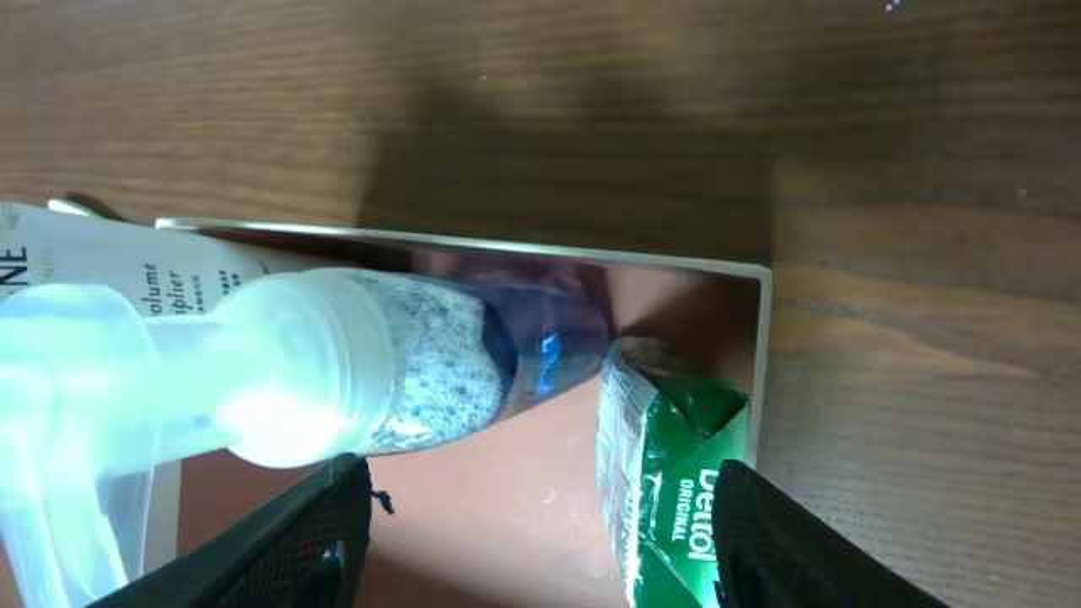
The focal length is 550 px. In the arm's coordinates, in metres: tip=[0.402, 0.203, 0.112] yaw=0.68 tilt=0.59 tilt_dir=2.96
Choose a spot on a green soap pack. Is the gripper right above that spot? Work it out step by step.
Green soap pack: at (673, 412)
Where the gripper would land: (614, 438)
Error right in the image: about 0.018 m
Error up in the image: about 0.011 m
Image right, in the arm's axes = (cos(yaw), sin(yaw)) = (cos(0.68), sin(0.68)) = (0.778, 0.629)
Image up, in the arm's axes = (-sin(yaw), cos(yaw)) = (-0.629, 0.778)
Move = error right * image right + error up * image up = 0.018 * (0.778, 0.629) + 0.011 * (-0.629, 0.778) = (0.007, 0.020) m
Target = tip + move = (0.402, 0.203) + (0.007, 0.020) = (0.409, 0.223) m
Length of the move = sqrt(0.007^2 + 0.020^2) = 0.021 m
Lined up (within 0.02 m)? 0.021 >= 0.02, so no
